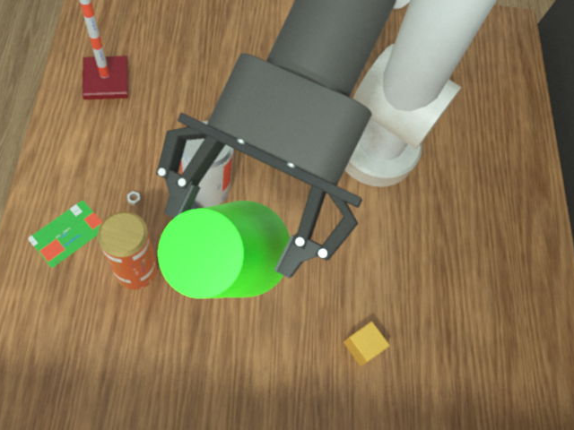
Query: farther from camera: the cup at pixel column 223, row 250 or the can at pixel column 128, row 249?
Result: The can.
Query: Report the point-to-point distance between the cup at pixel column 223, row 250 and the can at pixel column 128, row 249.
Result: Approximately 314 millimeters.
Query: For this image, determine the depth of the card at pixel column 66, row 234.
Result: Approximately 715 millimeters.
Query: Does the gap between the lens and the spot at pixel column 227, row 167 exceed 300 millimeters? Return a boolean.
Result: True
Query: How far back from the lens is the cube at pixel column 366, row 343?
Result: Approximately 677 millimeters.
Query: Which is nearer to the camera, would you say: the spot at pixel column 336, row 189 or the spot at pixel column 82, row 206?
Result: The spot at pixel column 336, row 189.
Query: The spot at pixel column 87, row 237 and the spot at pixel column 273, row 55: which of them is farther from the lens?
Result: The spot at pixel column 87, row 237.
